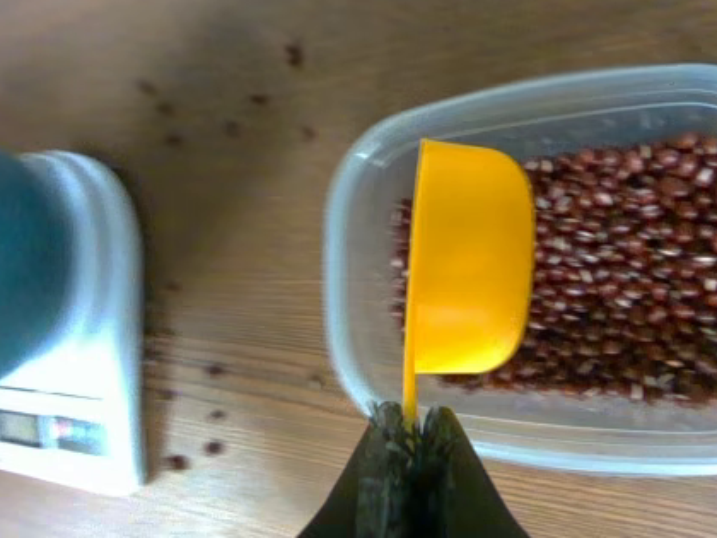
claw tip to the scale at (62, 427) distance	37 cm
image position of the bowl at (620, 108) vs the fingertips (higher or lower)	higher
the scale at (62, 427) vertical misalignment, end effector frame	down 20 cm
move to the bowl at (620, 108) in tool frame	right 6 cm, then up 3 cm, then forward 10 cm
